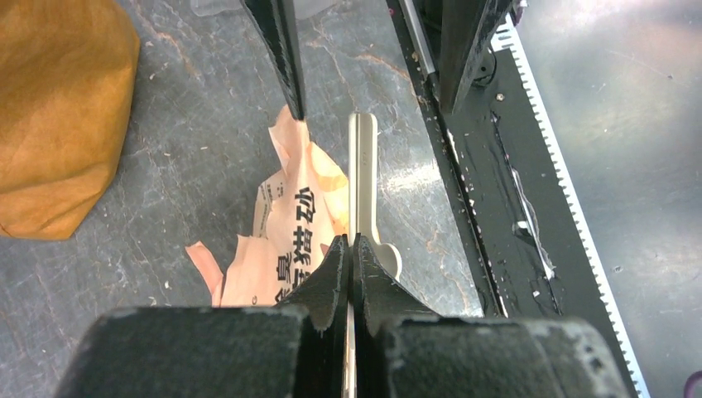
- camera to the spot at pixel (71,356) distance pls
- Approximately 16.1 inches
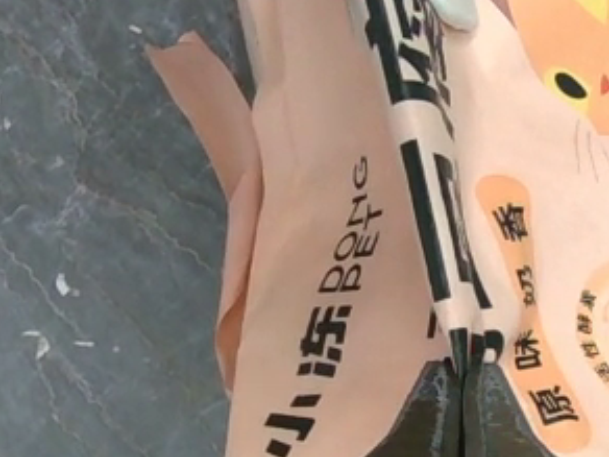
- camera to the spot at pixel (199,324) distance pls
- Approximately 13.4 inches
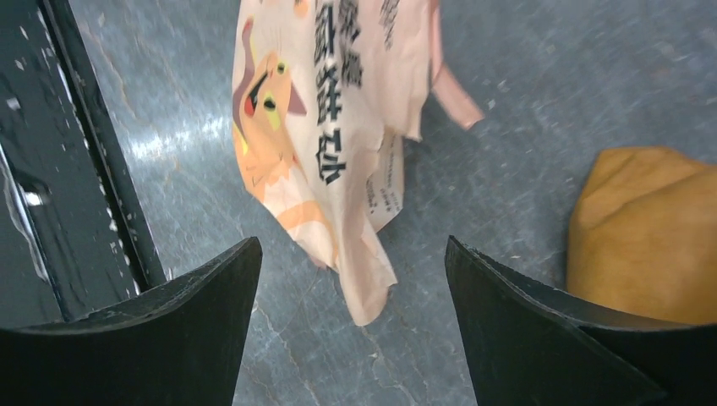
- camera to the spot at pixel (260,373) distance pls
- Approximately 13.0 inches
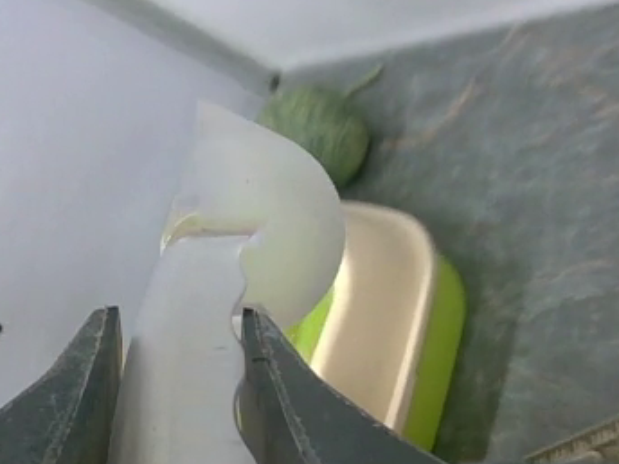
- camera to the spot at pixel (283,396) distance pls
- Approximately 3.9 inches
